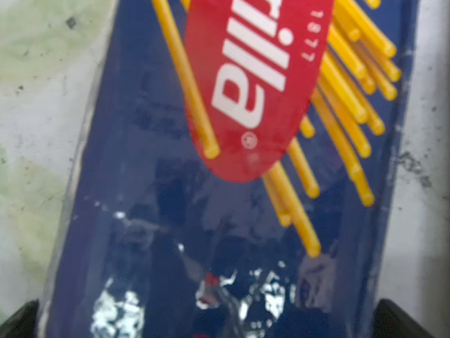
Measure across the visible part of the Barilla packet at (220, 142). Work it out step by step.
Actual size: about 7.3 cm
Opposite edges: (90, 122), (394, 169)
Apparent size = sqrt((394 - 90)^2 + (169 - 122)^2) = 308 px
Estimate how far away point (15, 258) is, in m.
0.099
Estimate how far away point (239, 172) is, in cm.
7.5
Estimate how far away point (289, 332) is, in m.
0.072
